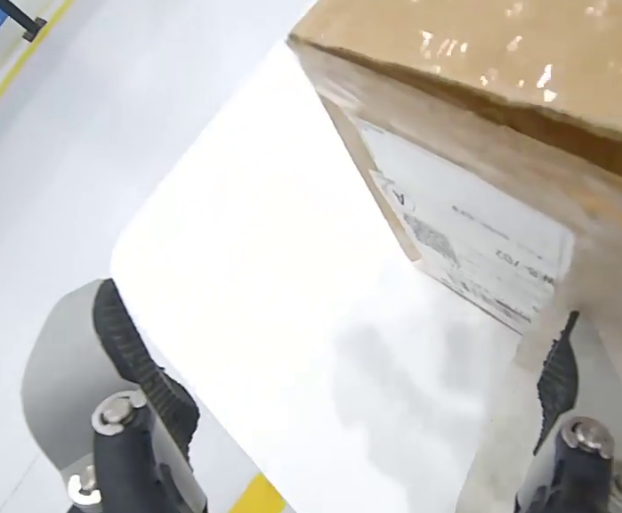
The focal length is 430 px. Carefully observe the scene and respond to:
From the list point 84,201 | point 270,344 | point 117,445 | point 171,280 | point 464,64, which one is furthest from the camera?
point 84,201

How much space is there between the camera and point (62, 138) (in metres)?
1.762

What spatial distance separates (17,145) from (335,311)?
2.122m

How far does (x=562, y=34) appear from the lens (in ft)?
0.299

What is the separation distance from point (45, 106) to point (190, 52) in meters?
0.766

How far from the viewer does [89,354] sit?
0.079 m

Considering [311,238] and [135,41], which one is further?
[135,41]

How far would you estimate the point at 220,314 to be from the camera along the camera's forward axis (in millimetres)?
305

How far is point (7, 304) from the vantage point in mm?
1513

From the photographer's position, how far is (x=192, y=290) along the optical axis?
0.323m

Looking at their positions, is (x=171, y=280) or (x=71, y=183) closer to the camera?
(x=171, y=280)

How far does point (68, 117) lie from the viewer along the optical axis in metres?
1.814

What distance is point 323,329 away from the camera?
10.46 inches

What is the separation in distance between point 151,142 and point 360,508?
4.939 feet

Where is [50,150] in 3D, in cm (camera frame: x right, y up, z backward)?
(-102.1, 41.2, -177.0)

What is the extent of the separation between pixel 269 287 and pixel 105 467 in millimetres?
229

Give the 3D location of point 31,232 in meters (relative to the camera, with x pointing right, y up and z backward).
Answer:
(-1.008, 0.084, -1.611)

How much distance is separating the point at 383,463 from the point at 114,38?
2133 mm

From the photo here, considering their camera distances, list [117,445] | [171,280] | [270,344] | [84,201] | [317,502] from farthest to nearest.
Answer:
[84,201] → [171,280] → [270,344] → [317,502] → [117,445]

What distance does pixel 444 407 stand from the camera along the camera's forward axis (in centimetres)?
21.6

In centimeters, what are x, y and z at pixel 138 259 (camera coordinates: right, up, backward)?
(-14.0, -0.3, -35.9)

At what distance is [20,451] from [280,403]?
4.451 feet

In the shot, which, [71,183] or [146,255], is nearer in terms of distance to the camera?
[146,255]
